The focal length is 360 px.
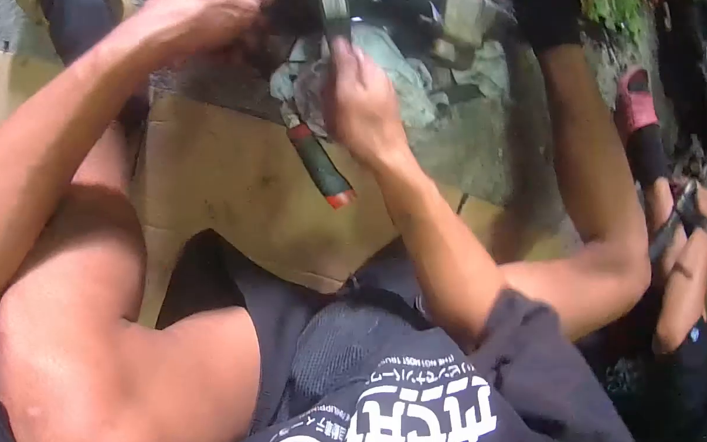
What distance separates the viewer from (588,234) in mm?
429

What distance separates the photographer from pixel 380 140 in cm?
31.0

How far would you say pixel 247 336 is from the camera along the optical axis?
0.310 metres

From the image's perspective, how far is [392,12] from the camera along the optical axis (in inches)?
16.85

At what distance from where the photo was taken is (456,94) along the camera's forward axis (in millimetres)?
516

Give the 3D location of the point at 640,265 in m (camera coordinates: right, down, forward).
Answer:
(0.408, 0.069, 0.387)

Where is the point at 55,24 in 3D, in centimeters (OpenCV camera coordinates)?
(-36.6, -24.4, 28.3)

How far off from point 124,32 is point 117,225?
0.143m

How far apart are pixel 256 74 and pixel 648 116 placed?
74.4 centimetres

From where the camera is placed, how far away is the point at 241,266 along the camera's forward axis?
451mm

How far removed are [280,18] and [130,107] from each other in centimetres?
24.1

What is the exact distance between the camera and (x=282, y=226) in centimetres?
49.9

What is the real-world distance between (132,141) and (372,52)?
343mm

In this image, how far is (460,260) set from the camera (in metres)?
0.322

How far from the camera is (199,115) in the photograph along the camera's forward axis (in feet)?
1.430

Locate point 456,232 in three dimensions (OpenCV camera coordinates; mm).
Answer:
(95, 11, 324)

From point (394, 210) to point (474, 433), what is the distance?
0.678 feet
